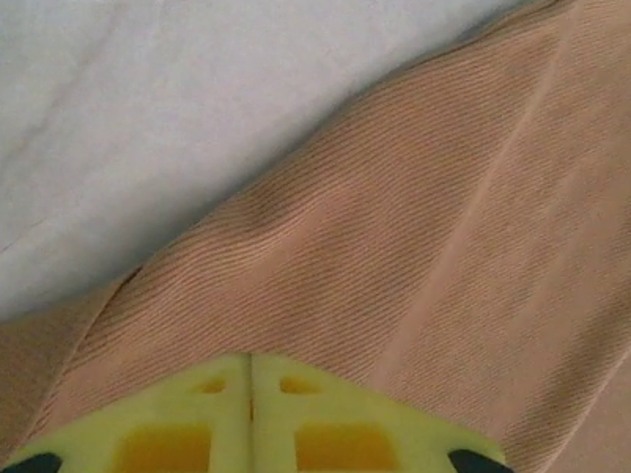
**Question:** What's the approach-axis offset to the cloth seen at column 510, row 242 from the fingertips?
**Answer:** About 10.9 centimeters

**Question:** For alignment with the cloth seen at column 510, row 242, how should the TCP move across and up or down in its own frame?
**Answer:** 9.0 centimeters right; 4.8 centimeters down

